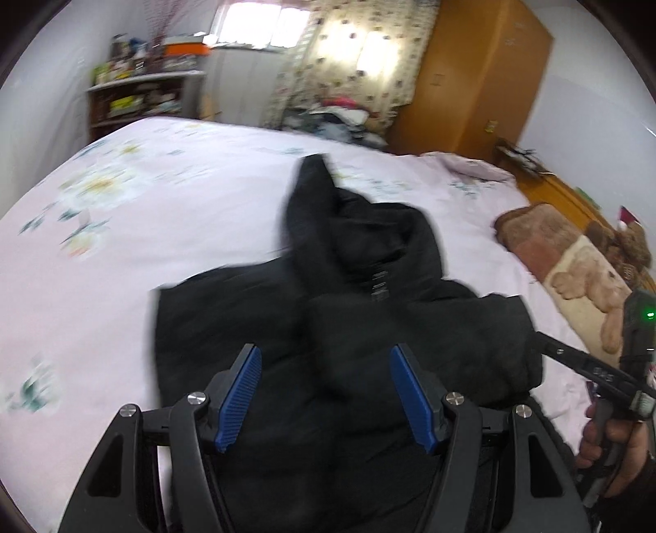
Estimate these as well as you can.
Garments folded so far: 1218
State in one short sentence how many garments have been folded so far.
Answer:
So far, 1218 garments have been folded.
Is the distance from the camera to the spot at pixel <243, 175> smaller than the distance from the camera to the pink flowered bed seen at <164, 197>? (yes/no)
Answer:
No.
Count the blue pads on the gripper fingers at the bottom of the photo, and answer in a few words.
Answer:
Two blue pads.
For this image, determine the depth of the spot at pixel <288, 203>. Tell me briefly.
Answer:
It's roughly 13.0 inches from the lens.
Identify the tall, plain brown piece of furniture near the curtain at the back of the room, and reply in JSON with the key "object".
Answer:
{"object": "wardrobe"}
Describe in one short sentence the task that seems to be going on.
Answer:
Someone seems to be using hand-held grippers to fold or arrange a black jacket on a bed.
